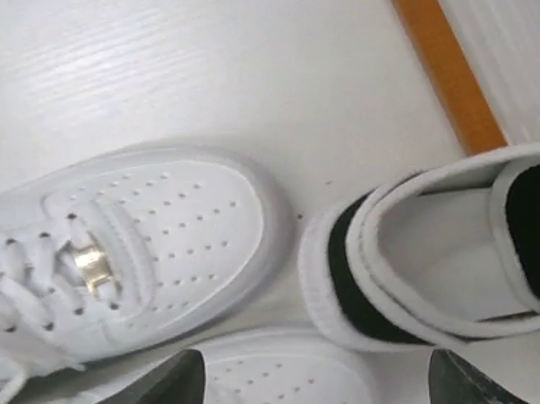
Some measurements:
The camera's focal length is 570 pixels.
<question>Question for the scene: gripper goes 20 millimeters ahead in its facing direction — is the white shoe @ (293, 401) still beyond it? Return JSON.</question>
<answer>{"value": true}</answer>
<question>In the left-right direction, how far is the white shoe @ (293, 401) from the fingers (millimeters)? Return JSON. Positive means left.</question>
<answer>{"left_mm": 12}</answer>
